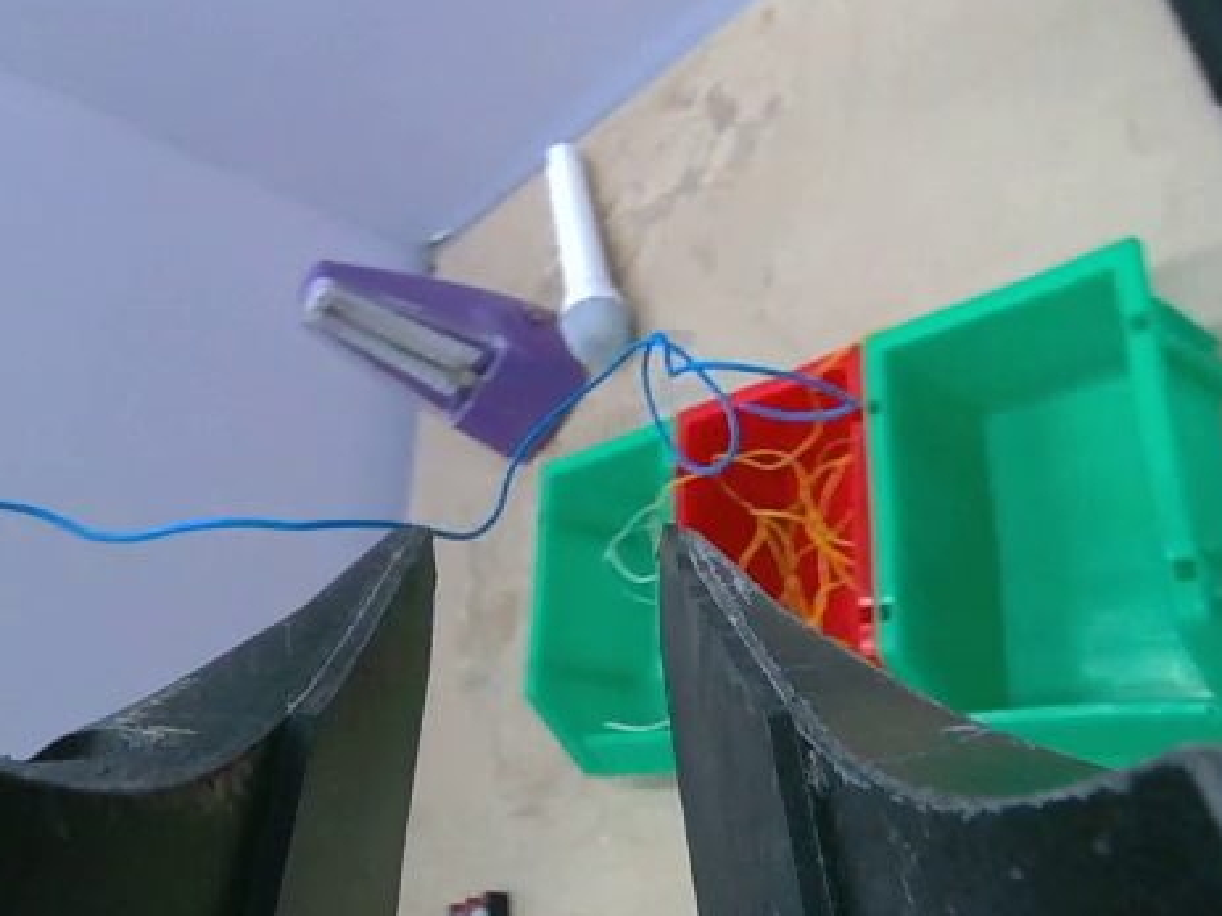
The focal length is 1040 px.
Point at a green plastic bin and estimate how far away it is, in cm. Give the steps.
Position in the image: (595, 645)
Edges: (599, 447), (599, 774)
Span in pixels = 774 - 447 = 327 px
True span: about 18.4 cm
Depth = focal length * true span / span in pixels = 1040 * 18.4 / 327 = 58.5 cm
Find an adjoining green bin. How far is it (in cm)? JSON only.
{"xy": [1075, 597], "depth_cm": 42.8}
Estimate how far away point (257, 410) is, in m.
0.954
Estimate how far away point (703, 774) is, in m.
0.107
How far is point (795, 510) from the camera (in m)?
0.530
